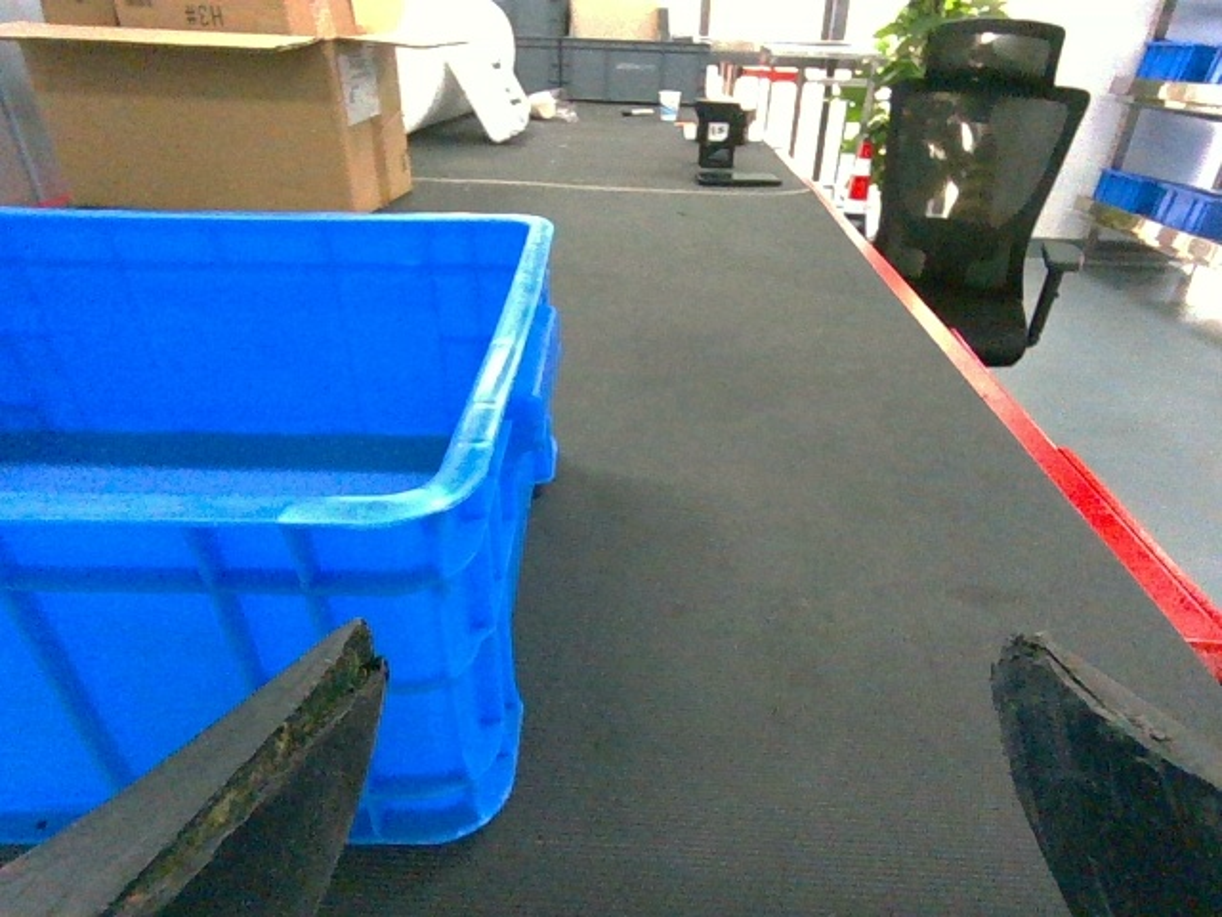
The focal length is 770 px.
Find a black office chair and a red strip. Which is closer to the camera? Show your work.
Black office chair: pixel (974, 174), depth ≈ 202.3 cm
Red strip: pixel (1125, 533), depth ≈ 51.9 cm
Depths: 51.9 < 202.3
Answer: red strip
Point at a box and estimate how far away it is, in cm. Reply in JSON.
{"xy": [230, 633], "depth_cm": 23.6}
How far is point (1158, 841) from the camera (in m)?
0.075
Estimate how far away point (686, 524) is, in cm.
50.0
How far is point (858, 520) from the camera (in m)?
0.510
